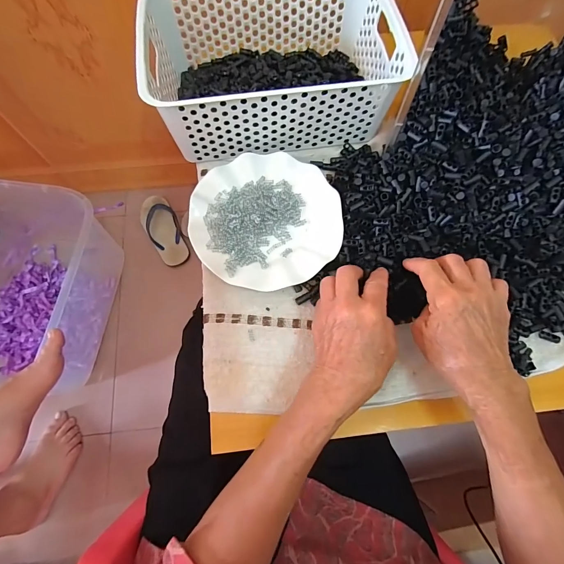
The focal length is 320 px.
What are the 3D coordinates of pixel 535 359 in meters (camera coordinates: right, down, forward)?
(0.281, 0.086, 0.364)

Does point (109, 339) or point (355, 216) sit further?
point (109, 339)

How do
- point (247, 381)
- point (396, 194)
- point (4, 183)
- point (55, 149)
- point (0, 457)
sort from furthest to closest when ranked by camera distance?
point (55, 149), point (4, 183), point (0, 457), point (396, 194), point (247, 381)

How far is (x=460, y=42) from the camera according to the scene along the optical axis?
0.379m

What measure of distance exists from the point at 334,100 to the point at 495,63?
23.1 centimetres

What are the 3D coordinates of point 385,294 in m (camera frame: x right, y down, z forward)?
(0.102, 0.012, 0.319)

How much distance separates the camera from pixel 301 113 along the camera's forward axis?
37.4 centimetres

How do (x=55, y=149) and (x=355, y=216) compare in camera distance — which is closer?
(x=355, y=216)

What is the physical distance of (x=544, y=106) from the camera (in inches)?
14.72

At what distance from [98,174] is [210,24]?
623 millimetres

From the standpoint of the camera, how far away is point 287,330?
37.2 centimetres

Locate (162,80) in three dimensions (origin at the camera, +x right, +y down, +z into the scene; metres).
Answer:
(-0.155, -0.261, 0.405)

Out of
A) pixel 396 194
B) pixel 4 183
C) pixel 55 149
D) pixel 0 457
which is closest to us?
pixel 396 194

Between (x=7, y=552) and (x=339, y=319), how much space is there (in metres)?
0.986

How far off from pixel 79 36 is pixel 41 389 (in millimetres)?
615

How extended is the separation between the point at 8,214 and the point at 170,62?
2.235ft

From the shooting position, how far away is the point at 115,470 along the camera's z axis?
2.530ft

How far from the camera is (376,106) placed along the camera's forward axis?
387 mm

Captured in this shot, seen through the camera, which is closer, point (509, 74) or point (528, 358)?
point (528, 358)

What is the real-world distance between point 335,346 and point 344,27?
1.530ft

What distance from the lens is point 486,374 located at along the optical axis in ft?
0.893

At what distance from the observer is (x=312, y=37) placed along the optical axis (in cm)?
46.8

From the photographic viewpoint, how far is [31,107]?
0.666 m
